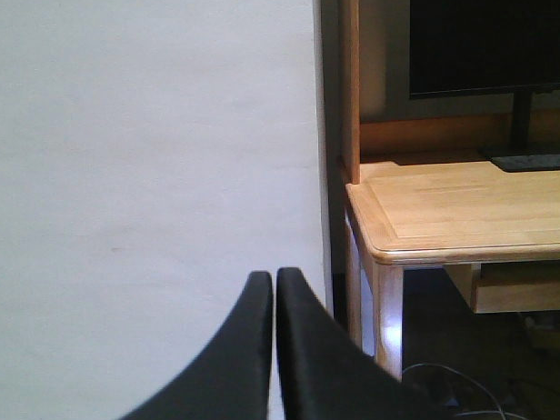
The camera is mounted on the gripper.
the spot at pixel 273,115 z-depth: 33.3 inches
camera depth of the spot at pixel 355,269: 45.4 inches
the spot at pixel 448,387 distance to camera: 52.7 inches
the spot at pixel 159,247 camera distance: 37.5 inches
